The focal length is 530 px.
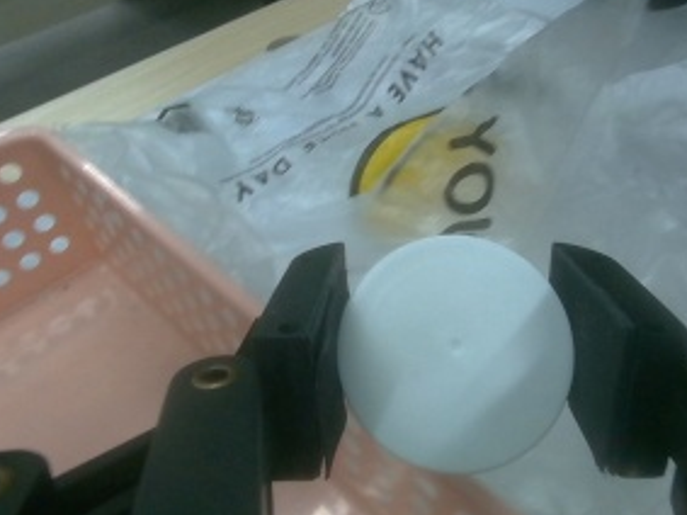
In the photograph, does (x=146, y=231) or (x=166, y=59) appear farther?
(x=166, y=59)

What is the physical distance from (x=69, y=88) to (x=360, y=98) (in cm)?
152.0

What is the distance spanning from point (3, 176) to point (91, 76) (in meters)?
1.613

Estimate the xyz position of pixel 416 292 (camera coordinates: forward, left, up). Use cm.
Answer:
(8.1, -1.1, -0.5)

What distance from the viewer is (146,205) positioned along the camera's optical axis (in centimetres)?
28.1

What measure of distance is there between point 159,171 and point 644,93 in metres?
0.355

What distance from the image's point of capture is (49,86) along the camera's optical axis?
162.9cm

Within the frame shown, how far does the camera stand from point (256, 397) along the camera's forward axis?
66mm

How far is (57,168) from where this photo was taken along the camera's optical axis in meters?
0.257

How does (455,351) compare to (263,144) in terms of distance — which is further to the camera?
(263,144)

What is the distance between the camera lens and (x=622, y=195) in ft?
1.064

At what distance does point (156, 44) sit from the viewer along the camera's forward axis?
176.8cm

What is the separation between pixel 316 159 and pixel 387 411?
0.271 m

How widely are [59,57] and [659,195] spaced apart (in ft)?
6.102

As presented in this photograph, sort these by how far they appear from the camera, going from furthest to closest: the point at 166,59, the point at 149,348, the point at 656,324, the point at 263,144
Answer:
the point at 166,59
the point at 263,144
the point at 149,348
the point at 656,324

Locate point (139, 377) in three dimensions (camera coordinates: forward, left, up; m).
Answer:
(0.258, 0.095, -0.056)

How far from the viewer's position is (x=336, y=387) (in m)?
0.083

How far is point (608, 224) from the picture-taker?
309 mm

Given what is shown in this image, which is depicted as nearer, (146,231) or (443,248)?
(443,248)

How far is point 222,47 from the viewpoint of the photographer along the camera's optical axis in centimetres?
49.5

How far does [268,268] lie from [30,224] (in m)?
0.114

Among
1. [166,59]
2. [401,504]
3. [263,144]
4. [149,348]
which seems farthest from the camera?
[166,59]

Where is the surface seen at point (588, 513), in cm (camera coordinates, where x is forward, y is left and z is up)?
(20.8, -10.1, -10.6)
